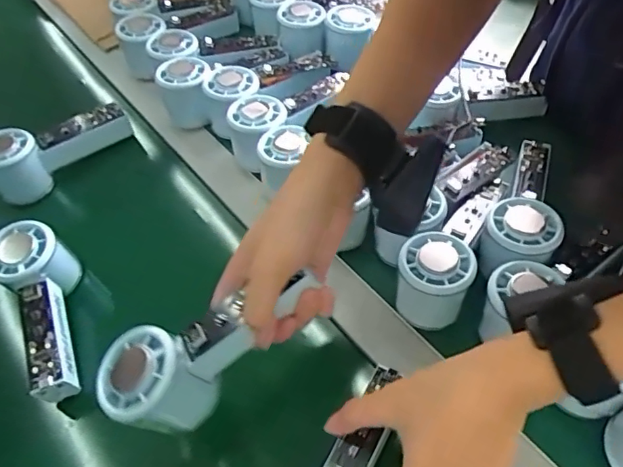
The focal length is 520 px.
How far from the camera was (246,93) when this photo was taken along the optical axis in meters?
0.538

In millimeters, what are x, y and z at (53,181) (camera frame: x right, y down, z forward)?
(-272, -56, 564)

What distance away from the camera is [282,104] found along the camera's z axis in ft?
1.711

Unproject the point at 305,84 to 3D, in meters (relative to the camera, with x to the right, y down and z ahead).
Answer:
(-0.007, -0.163, 0.569)

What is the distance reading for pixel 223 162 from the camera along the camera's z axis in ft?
1.859

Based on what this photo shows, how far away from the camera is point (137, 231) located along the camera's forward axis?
81.8cm

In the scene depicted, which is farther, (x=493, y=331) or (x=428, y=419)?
(x=493, y=331)

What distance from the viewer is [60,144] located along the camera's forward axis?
1.796ft

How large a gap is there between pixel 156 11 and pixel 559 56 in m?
0.492

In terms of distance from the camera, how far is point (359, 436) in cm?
33.6

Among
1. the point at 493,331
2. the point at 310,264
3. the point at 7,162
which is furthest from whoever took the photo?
the point at 7,162

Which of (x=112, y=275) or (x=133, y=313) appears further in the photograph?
(x=133, y=313)

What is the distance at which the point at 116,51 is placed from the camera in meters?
0.725

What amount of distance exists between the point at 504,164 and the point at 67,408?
0.428 metres

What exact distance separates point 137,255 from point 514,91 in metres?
0.609

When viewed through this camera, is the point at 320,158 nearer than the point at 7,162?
Yes

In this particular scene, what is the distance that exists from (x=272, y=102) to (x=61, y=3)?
60.0cm

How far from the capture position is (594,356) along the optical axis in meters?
0.248

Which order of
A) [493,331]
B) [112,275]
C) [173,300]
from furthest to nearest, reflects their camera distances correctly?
[173,300] → [112,275] → [493,331]

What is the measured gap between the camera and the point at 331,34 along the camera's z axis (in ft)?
1.986

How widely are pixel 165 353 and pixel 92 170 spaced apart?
394 mm

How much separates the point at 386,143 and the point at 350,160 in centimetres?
3.0

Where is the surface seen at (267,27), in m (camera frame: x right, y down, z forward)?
(-0.054, -0.252, 0.637)
